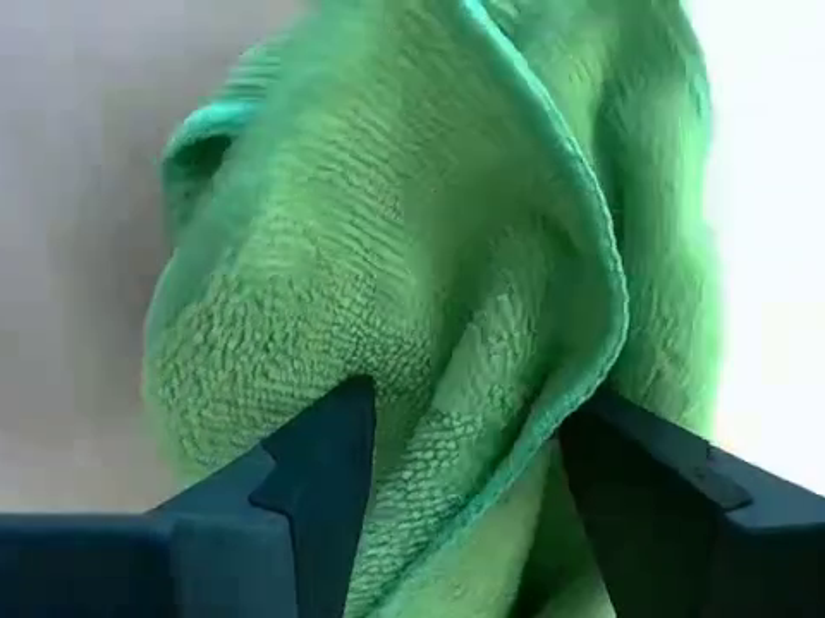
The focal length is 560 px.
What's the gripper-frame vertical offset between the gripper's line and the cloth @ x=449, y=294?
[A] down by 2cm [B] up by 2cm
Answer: B
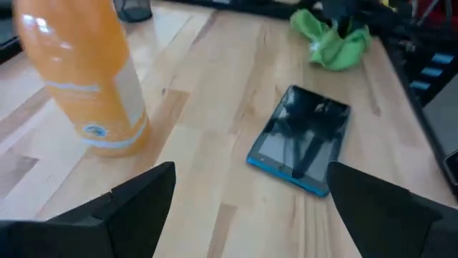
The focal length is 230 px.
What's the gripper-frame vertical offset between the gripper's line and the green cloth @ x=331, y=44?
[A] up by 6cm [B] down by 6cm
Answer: A
